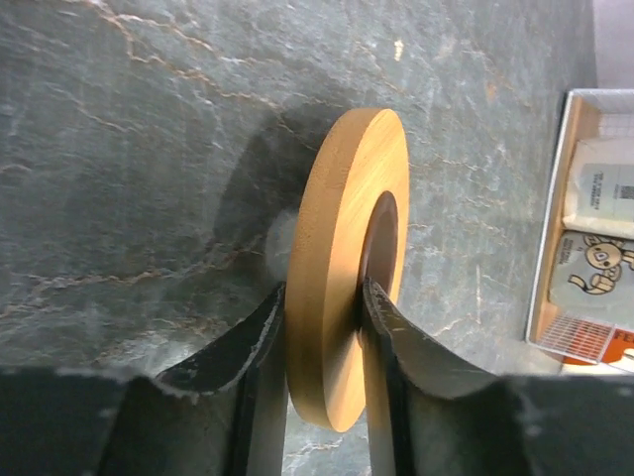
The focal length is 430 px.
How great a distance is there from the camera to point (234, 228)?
148mm

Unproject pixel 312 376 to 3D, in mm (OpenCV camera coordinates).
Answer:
(-1, 39, 120)

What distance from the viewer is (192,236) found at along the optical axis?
136mm

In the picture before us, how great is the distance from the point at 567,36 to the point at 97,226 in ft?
1.64

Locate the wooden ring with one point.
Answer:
[339,258]

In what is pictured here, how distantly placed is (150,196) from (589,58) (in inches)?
24.31

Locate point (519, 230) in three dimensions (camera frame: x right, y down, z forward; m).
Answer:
(0.202, -0.007, 0.419)

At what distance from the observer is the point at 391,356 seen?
0.08m

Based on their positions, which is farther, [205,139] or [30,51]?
[205,139]

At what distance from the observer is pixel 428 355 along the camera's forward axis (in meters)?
0.09

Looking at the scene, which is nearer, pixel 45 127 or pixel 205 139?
pixel 45 127

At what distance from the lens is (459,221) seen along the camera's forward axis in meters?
0.30

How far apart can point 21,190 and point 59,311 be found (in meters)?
0.03

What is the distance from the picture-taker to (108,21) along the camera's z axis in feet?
0.35

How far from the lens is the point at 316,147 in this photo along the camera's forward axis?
17.3 cm

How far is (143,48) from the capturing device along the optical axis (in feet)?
0.38

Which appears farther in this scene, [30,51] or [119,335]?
[119,335]

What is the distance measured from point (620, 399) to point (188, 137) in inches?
4.84
